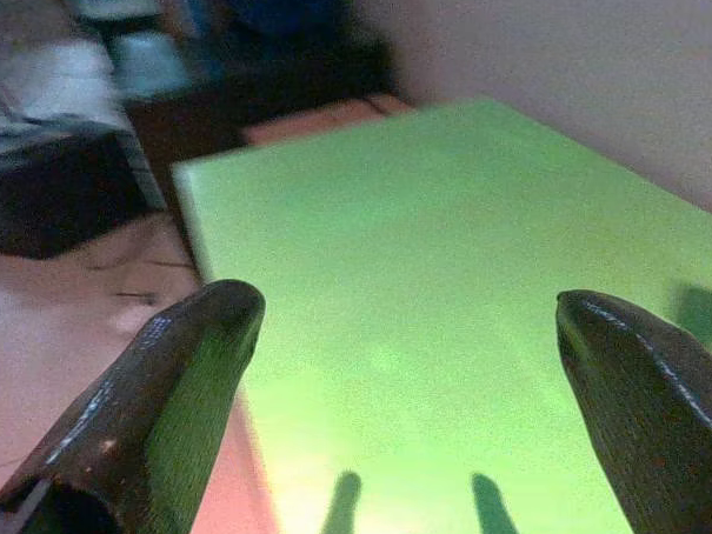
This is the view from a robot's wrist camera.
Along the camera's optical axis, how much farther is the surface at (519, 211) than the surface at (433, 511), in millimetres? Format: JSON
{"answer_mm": 205}
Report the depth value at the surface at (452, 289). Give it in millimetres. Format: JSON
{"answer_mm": 389}
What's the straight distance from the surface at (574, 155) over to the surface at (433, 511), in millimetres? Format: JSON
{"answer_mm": 432}
